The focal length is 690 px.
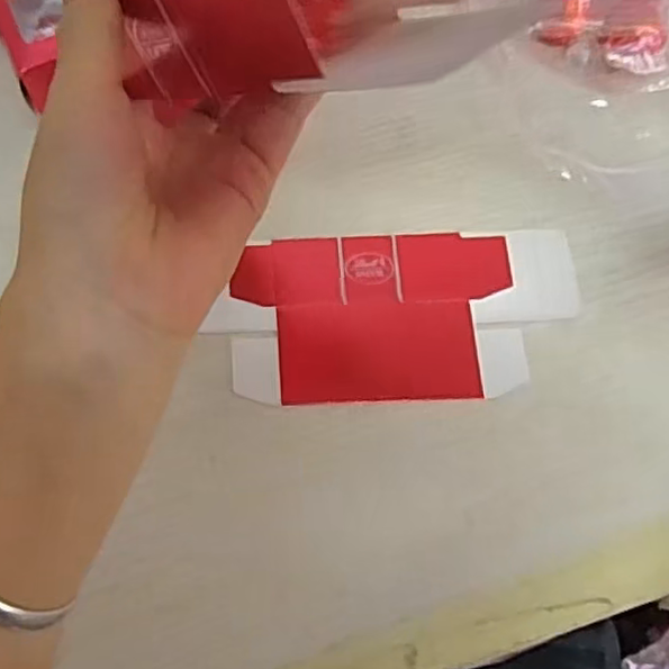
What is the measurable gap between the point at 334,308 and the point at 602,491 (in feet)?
0.446

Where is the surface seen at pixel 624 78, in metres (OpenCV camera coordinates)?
(0.139, -0.128, 0.372)

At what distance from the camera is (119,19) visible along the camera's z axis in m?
0.181

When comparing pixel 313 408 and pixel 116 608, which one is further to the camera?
pixel 313 408

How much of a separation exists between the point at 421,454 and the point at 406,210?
0.375 feet

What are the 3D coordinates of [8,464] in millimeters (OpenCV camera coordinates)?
(-85, 34, 167)

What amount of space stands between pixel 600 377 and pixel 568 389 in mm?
17

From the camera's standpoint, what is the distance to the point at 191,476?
29.1 cm

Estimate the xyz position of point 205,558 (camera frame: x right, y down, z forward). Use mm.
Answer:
(-56, 93, 286)

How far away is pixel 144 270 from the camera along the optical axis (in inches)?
6.66

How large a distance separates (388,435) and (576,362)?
0.092 metres

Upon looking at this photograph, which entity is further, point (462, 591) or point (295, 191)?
point (295, 191)

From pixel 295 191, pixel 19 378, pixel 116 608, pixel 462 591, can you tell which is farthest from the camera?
pixel 295 191

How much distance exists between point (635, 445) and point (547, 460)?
4.0 cm

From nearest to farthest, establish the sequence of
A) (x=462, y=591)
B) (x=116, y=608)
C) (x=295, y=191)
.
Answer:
(x=116, y=608) → (x=462, y=591) → (x=295, y=191)

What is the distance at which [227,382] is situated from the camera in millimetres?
306

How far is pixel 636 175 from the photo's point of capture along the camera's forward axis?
354 millimetres

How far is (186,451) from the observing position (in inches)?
11.50

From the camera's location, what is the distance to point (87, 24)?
17.5 cm

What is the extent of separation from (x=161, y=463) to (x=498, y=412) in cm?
14.8

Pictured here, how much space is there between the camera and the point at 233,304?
315mm

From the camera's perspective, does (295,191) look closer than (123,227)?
No

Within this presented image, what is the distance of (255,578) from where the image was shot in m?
0.289
